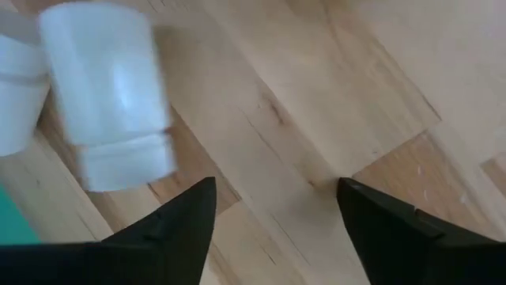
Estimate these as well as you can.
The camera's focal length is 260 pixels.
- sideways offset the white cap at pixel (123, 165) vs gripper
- 6.7 cm left.
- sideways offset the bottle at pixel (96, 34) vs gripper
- 6.7 cm left.
